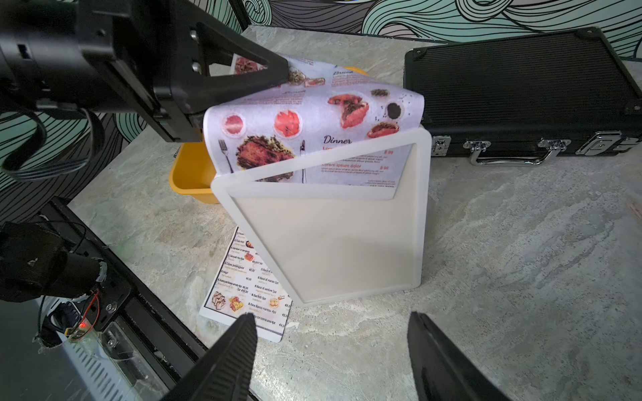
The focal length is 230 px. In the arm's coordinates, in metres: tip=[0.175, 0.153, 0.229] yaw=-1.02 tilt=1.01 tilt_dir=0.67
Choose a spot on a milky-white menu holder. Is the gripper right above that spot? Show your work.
Milky-white menu holder: at (339, 245)
Going straight down, the gripper lands at: (359, 338)
Gap right in the image ≈ -0.008 m
Gap up in the image ≈ 0.073 m
Image right, in the arm's axes = (cos(yaw), sin(yaw)) = (cos(-1.02), sin(-1.02)) = (0.523, -0.852)
Image up, in the arm's axes = (-sin(yaw), cos(yaw)) = (0.852, 0.523)
Move = gap right * image right + gap up * image up = -0.008 * (0.523, -0.852) + 0.073 * (0.852, 0.523) = (0.058, 0.045) m
New position = tip + move = (0.175, 0.153) + (0.058, 0.045) = (0.233, 0.198) m
Length of the move = sqrt(0.058^2 + 0.045^2) = 0.073 m
Lined up (within 0.02 m)? 0.073 >= 0.02, so no
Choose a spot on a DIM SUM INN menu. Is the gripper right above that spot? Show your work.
DIM SUM INN menu: at (246, 288)
Going straight down, the gripper lands at: (359, 338)
Gap right in the image ≈ -0.167 m
Gap up in the image ≈ 0.059 m
Image right, in the arm's axes = (cos(yaw), sin(yaw)) = (cos(-1.02), sin(-1.02)) = (0.523, -0.852)
Image up, in the arm's axes = (-sin(yaw), cos(yaw)) = (0.852, 0.523)
Move = gap right * image right + gap up * image up = -0.167 * (0.523, -0.852) + 0.059 * (0.852, 0.523) = (-0.037, 0.173) m
New position = tip + move = (0.175, 0.153) + (-0.037, 0.173) = (0.138, 0.326) m
Length of the move = sqrt((-0.037)^2 + 0.173^2) = 0.177 m
Lined up (within 0.02 m)? 0.177 >= 0.02, so no
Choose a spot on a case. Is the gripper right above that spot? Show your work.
Case: at (527, 99)
Going straight down, the gripper lands at: (359, 338)
Gap right in the image ≈ 0.265 m
Gap up in the image ≈ 0.281 m
Image right, in the arm's axes = (cos(yaw), sin(yaw)) = (cos(-1.02), sin(-1.02)) = (0.523, -0.852)
Image up, in the arm's axes = (-sin(yaw), cos(yaw)) = (0.852, 0.523)
Move = gap right * image right + gap up * image up = 0.265 * (0.523, -0.852) + 0.281 * (0.852, 0.523) = (0.378, -0.079) m
New position = tip + move = (0.175, 0.153) + (0.378, -0.079) = (0.553, 0.074) m
Length of the move = sqrt(0.378^2 + (-0.079)^2) = 0.386 m
Lined up (within 0.02 m)? 0.386 >= 0.02, so no
